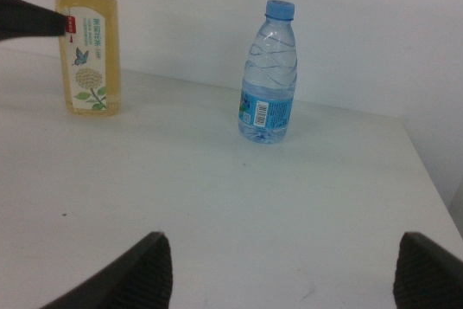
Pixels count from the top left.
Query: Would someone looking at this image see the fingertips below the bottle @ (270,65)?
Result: Yes.
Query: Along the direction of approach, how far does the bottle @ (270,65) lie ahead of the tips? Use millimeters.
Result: Approximately 352 millimeters.
